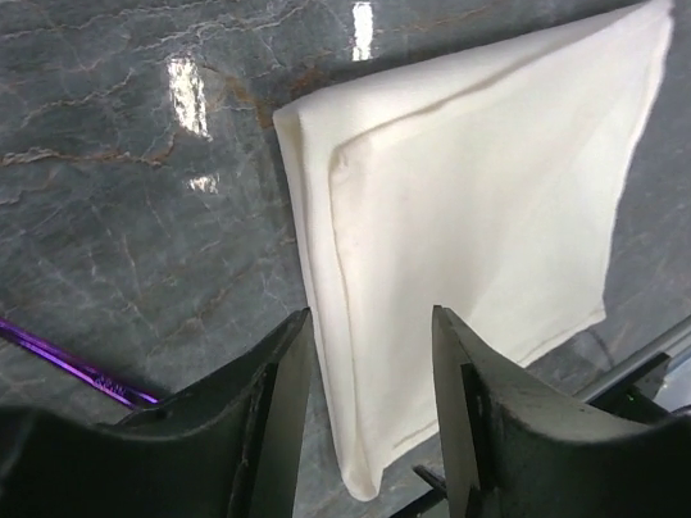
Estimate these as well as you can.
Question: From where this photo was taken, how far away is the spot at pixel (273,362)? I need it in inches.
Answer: Depth: 4.0 inches.

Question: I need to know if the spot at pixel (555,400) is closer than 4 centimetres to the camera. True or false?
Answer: false

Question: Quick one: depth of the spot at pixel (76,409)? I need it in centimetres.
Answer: Looks like 19.7 centimetres.

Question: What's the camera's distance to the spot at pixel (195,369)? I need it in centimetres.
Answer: 21.9 centimetres from the camera.

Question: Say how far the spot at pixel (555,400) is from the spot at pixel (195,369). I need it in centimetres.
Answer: Estimated: 17.1 centimetres.

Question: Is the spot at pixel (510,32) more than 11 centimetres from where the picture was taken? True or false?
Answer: true

